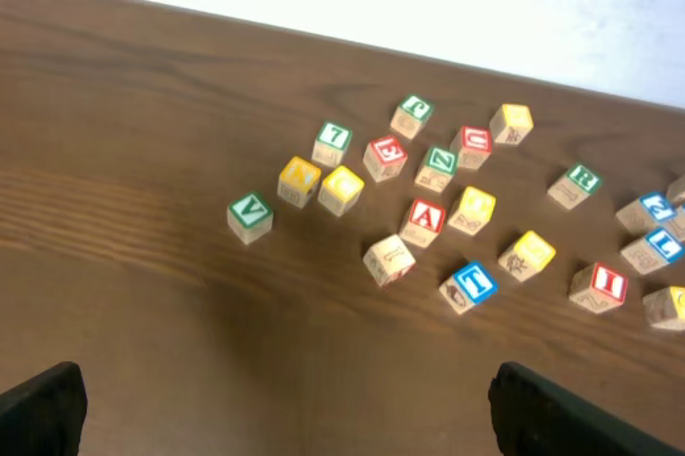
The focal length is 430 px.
A straight line from the block seen at (388, 258) to the wooden cube seen at (341, 189) would be 7.6 centimetres long.
To fit around the wooden cube seen at (341, 189), the fingers should spread 3.6 centimetres.
The width of the block seen at (388, 258) is 3.7 centimetres.
